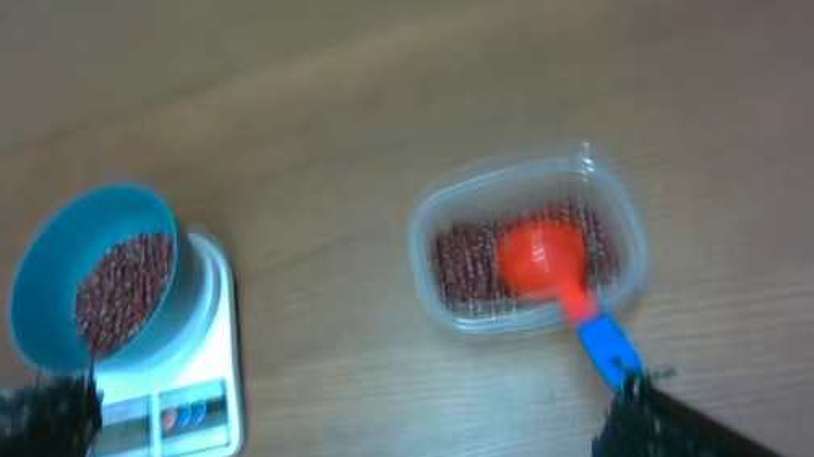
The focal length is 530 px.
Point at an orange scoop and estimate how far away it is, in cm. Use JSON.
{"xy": [540, 253], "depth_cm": 38.4}
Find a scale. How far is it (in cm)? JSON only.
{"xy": [172, 397], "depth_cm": 45.5}
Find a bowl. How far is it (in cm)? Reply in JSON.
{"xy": [114, 213], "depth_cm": 49.6}
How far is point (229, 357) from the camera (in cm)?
45.6
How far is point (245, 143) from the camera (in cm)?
59.4
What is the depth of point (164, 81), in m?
0.650
